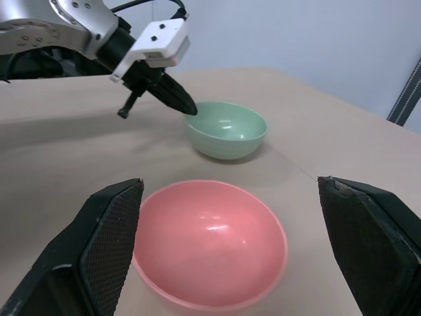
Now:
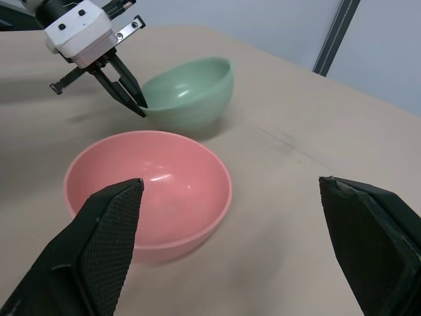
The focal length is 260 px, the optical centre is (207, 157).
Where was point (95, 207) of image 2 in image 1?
on the gripper
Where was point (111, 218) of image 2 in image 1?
on the gripper
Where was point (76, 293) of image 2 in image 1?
on the gripper
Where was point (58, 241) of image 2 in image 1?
on the gripper
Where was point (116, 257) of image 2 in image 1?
on the gripper
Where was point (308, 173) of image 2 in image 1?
hidden
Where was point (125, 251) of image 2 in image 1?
on the gripper
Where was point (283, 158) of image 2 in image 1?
hidden
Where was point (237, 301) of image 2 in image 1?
out of view
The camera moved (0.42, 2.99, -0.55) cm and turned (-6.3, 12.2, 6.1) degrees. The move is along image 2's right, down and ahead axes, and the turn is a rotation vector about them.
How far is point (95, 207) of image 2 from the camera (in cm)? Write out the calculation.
In image 1: it moves with the camera, so can't triangulate
Depth by eye ≈ 7.2 cm
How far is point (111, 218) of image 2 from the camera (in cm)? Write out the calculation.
In image 1: it moves with the camera, so can't triangulate
Depth by eye ≈ 7.2 cm
